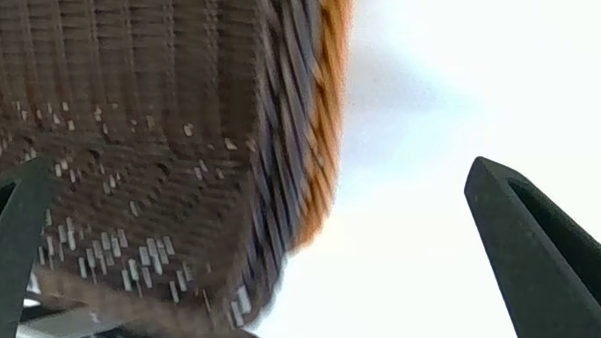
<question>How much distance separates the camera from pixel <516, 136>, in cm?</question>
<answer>31.1cm</answer>
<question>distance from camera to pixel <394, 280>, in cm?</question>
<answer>36.4cm</answer>
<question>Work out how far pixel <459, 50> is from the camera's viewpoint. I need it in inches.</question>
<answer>11.9in</answer>
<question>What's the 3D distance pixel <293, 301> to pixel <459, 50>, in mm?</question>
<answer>195mm</answer>
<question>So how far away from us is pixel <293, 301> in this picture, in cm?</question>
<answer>39.4cm</answer>
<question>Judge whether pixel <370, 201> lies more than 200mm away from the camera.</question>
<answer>yes</answer>
